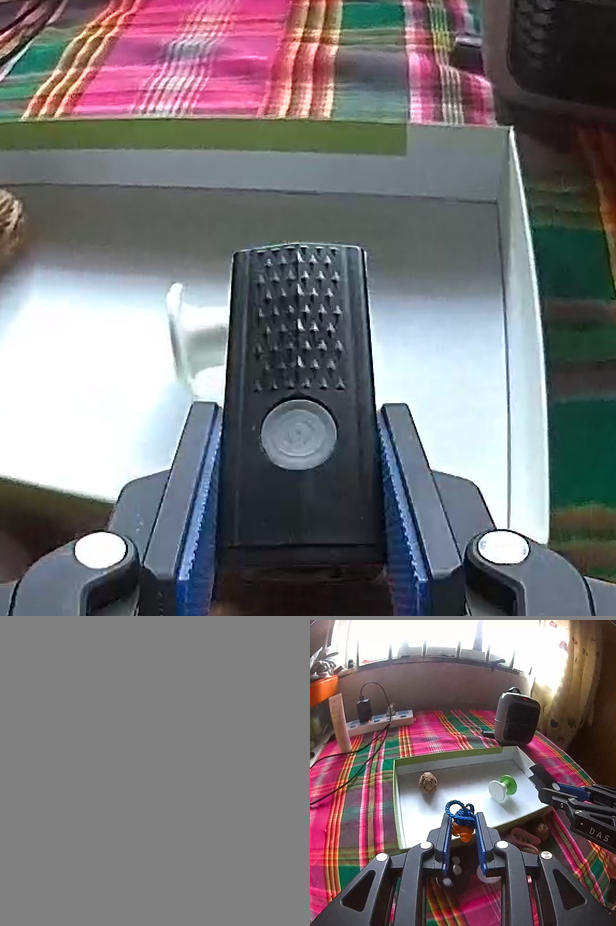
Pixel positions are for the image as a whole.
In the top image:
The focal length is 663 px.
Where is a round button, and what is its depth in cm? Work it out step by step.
Position in the image: (299, 436)
Edge pixels: (260, 434), (336, 434)
Span in the image = 336 - 260 = 76 px
True span ~ 1.3 cm
Distance = focal length * true span / span in the image = 663 * 1.3 / 76 = 11.3 cm
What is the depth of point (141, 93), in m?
0.32
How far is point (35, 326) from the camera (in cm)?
22.1
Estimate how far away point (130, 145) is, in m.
0.25
